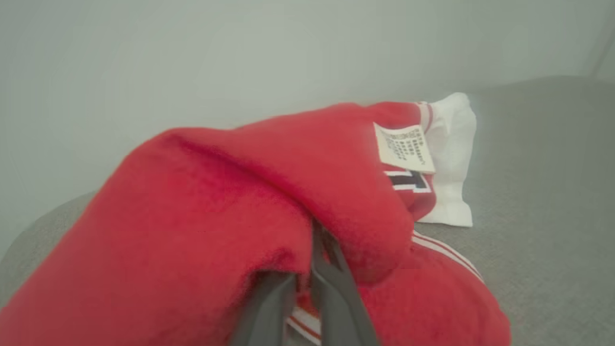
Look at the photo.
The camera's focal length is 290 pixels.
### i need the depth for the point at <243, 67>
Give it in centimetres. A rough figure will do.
45 centimetres.

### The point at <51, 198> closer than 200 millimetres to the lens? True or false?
False.

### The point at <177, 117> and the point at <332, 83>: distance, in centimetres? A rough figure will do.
28 centimetres.

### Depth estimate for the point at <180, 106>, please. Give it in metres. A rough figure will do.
0.43 metres.

